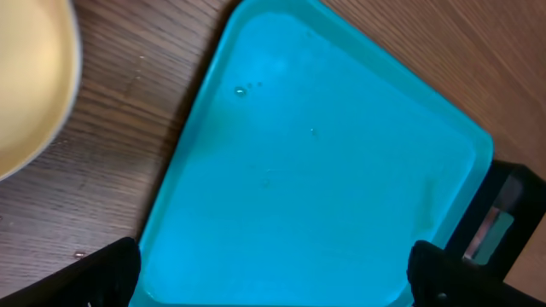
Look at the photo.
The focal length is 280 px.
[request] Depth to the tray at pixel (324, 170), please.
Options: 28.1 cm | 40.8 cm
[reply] 28.1 cm
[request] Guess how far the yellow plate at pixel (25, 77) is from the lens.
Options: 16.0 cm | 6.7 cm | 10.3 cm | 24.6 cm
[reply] 16.0 cm
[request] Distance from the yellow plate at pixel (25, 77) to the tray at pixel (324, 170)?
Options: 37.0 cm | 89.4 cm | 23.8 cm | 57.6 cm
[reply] 23.8 cm
